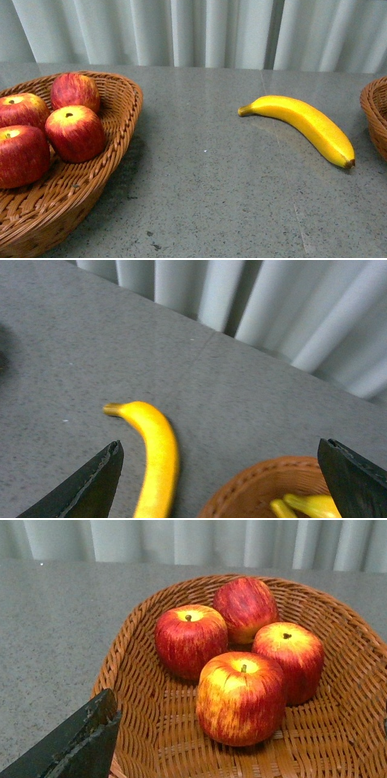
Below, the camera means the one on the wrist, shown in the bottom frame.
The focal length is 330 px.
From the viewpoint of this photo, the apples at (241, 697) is 0.226 metres away.
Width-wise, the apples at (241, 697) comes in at 0.067 metres.
